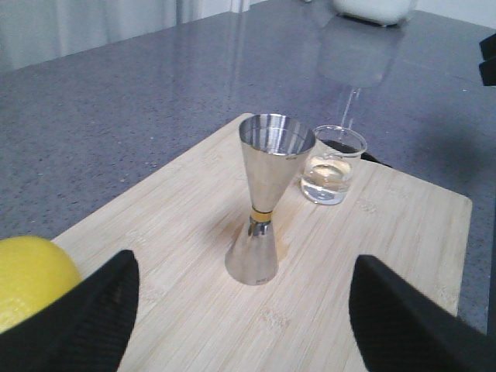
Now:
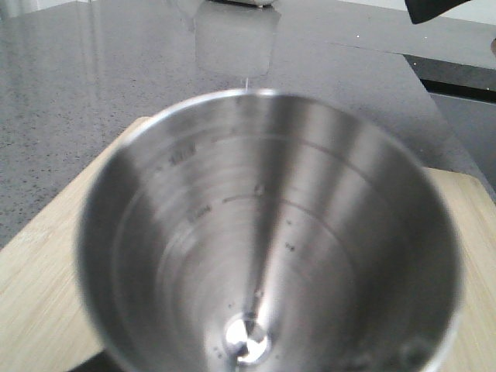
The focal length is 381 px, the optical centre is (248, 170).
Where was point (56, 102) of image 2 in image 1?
[199, 93]
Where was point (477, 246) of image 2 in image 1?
[429, 237]
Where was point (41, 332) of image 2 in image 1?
[170, 205]
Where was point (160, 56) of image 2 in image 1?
[276, 67]
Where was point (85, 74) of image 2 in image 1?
[221, 75]
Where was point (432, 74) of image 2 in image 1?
out of view
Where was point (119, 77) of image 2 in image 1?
[243, 80]
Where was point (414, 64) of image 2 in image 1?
out of view
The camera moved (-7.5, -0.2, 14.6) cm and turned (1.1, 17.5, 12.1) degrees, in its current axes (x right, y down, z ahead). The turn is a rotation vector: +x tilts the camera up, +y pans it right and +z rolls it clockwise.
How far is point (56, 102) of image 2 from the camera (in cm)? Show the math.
Same point in image 1: (199, 93)
Lens distortion: small
Corrected for the turn = (199, 93) rotated by (-1.1, -17.5, -12.1) degrees = (57, 120)
Disparity in y = 120 - 102 = 18 px
Pixels from centre = 120 - 170 = -50 px
Depth = (focal length * move down - pixels from centre * move ahead) / disparity = (381 * (-0.2) - (-50) * 14.6) / 18 = (-76.2 - (-730)) / 18 = 653.8 / 18 = 36.3 cm
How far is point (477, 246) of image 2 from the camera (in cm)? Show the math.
Same point in image 1: (429, 237)
Lens distortion: small
Corrected for the turn = (429, 237) rotated by (-1.1, -17.5, -12.1) degrees = (311, 214)
Disparity in x = 311 - 477 = -166 px
Pixels from centre = 311 - 248 = 63 px
Depth = (focal length * move right - pixels from centre * move ahead) / disparity = (381 * (-7.5) - 63 * 14.6) / (-166) = (-2857.5 - 919.8) / (-166) = -3777.3 / (-166) = 22.8 cm
